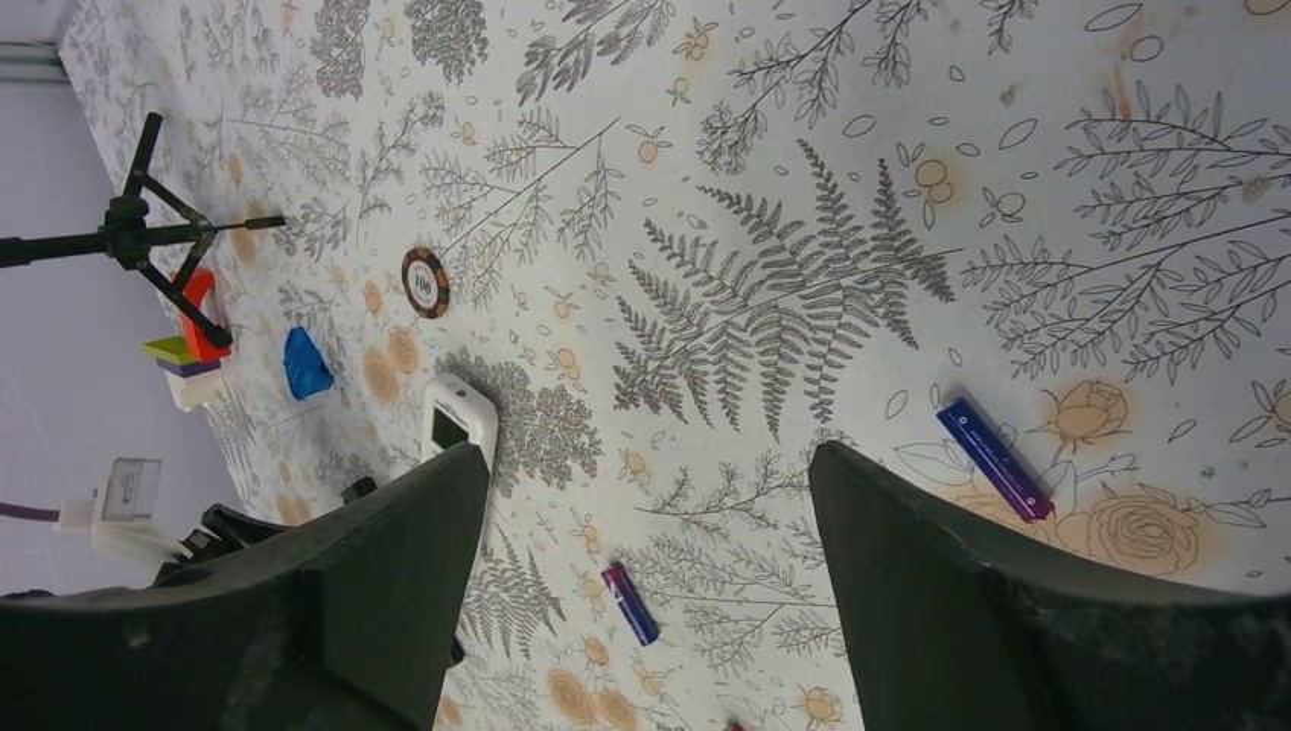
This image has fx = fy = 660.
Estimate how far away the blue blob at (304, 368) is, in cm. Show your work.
Actual size ≈ 4.9 cm
Edges: (288, 335), (317, 394)
Size in the image = √((317 − 288)² + (394 − 335)²) = 66 px
Distance from the camera = focal length × actual size / size in the image = 660 × 4.9 / 66 = 49.0 cm
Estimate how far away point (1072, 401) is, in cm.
19.2
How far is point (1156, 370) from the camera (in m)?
0.177
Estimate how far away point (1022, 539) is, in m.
0.089
